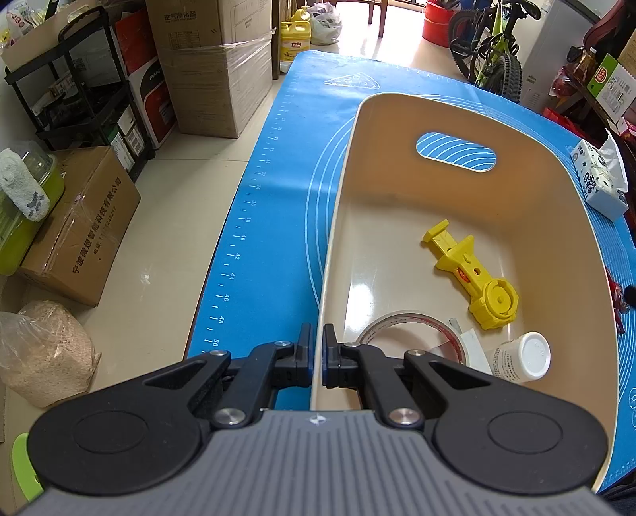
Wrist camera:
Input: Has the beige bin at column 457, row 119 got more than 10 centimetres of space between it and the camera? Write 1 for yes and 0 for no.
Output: 1
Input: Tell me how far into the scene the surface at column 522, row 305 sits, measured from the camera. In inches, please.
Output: 9.3 inches
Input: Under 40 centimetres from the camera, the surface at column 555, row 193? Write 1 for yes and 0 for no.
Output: 1
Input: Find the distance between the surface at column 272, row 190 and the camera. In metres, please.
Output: 0.295 metres
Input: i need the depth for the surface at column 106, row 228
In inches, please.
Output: 26.2 inches
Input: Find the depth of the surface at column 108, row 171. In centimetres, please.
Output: 63.2 centimetres
